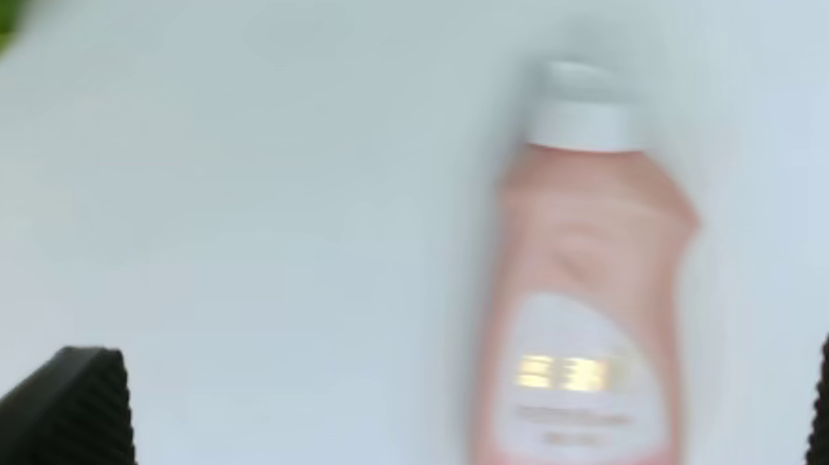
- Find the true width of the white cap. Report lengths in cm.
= 2.4
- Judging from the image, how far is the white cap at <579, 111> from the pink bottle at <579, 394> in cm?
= 6.7
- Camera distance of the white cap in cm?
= 27.6
